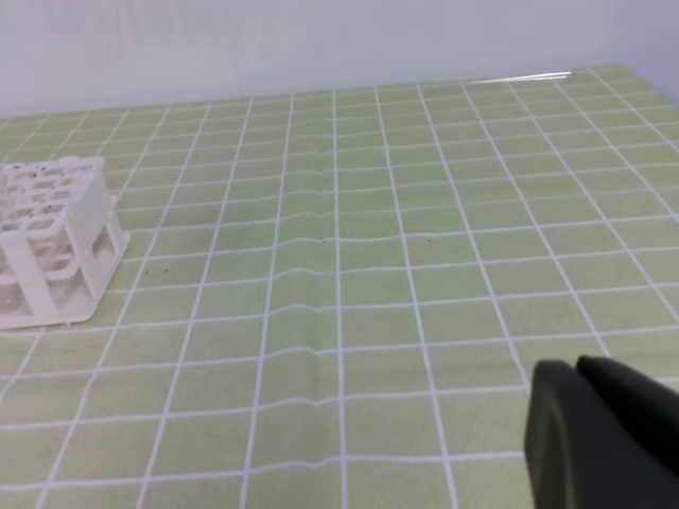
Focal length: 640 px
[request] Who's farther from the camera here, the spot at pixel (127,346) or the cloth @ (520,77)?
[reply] The cloth @ (520,77)
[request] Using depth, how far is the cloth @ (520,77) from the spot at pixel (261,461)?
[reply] Approximately 57.2 cm
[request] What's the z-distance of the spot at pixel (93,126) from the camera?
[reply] Approximately 71.1 cm
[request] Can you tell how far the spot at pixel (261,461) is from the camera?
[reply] Approximately 30.6 cm
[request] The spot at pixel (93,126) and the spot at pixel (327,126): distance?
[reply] Approximately 26.3 cm
